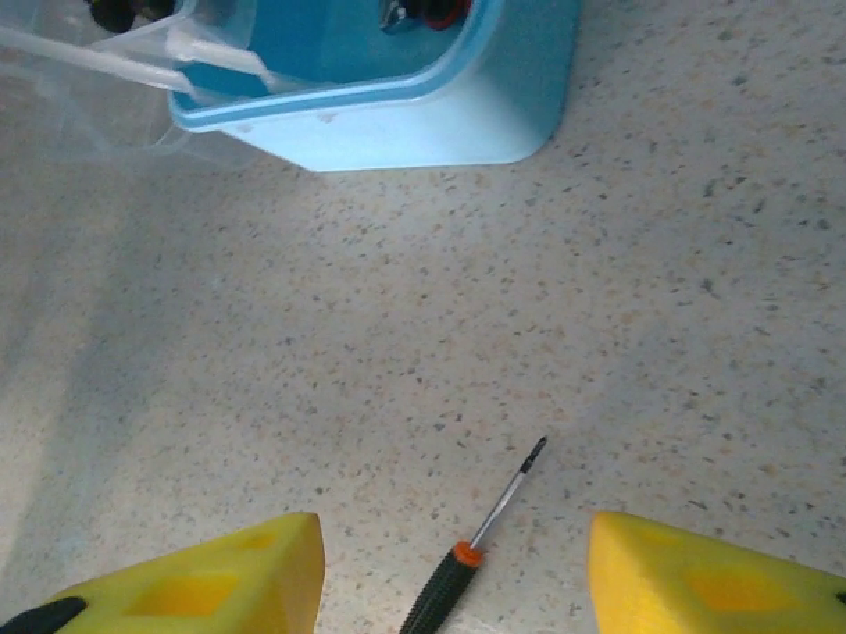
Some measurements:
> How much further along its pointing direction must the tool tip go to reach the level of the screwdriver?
6.9 cm.
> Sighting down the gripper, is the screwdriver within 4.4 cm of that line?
No.
